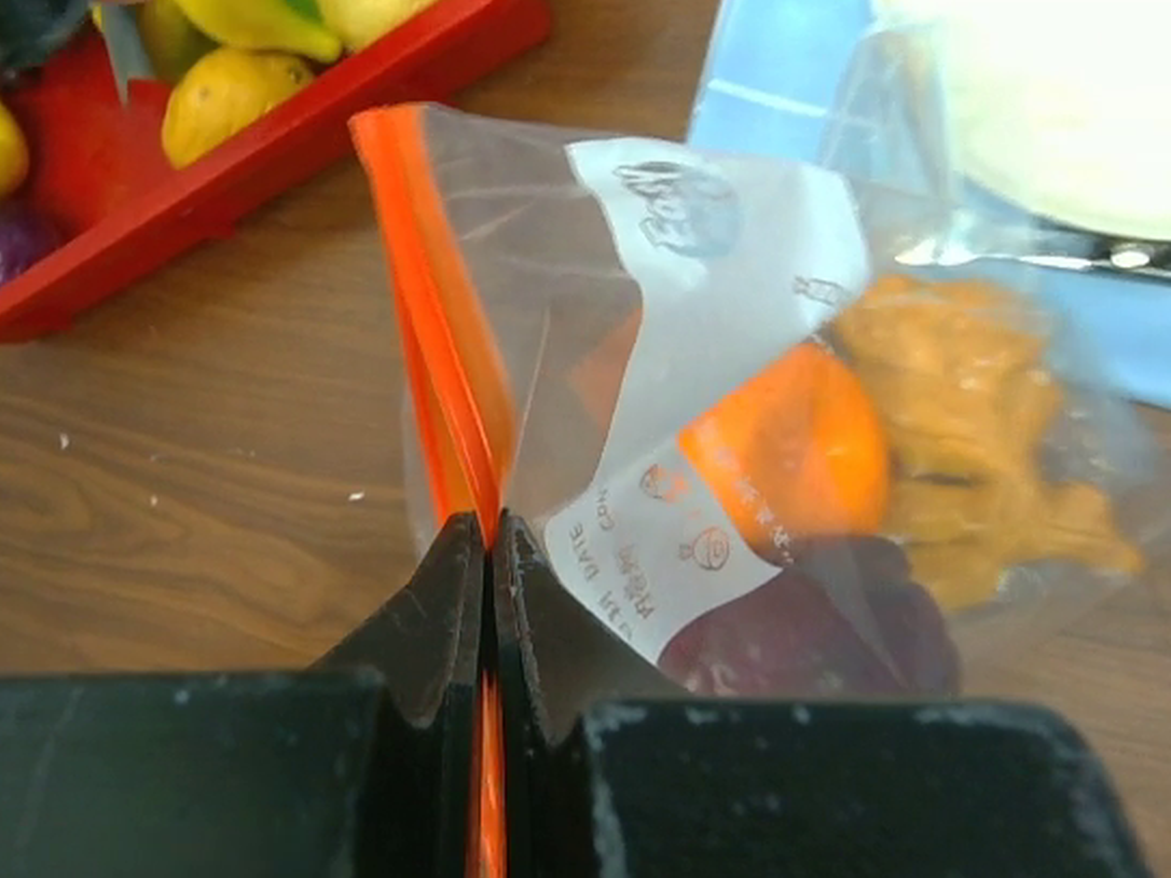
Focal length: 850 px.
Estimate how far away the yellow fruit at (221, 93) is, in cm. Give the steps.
Real size ≈ 6.9 cm
Edges: (162, 134), (279, 54)
Apparent size = √((279 − 162)² + (134 − 54)²) = 142 px
Depth = focal length × real size / apparent size = 850 × 6.9 / 142 = 41.3 cm
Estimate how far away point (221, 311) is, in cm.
48.4
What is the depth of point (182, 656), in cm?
51.4
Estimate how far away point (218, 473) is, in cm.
49.2
